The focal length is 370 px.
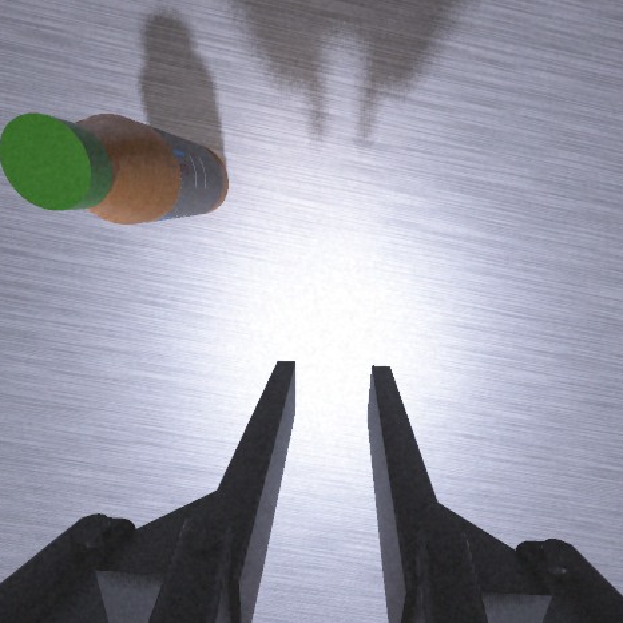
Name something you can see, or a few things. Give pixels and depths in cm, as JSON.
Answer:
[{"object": "bottle", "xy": [110, 169], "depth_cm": 14.3}]

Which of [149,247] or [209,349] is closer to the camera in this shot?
[149,247]

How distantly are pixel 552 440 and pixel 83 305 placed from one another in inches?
16.16

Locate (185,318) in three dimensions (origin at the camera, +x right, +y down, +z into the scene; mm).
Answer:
(-99, 6, 300)

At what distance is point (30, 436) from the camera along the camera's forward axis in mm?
342

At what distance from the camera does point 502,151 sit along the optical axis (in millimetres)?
251

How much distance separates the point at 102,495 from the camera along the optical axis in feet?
1.18

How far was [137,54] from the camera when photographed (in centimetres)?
24.9

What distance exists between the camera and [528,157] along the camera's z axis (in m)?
0.25

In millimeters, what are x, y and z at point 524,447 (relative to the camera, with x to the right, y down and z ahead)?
(192, 122, 318)

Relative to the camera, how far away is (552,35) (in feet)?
0.76

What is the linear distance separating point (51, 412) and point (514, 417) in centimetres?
40.2

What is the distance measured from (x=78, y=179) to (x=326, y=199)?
16.5 cm

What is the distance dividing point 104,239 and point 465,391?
30.7 centimetres

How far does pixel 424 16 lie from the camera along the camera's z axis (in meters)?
0.23

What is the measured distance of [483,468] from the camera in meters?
0.33
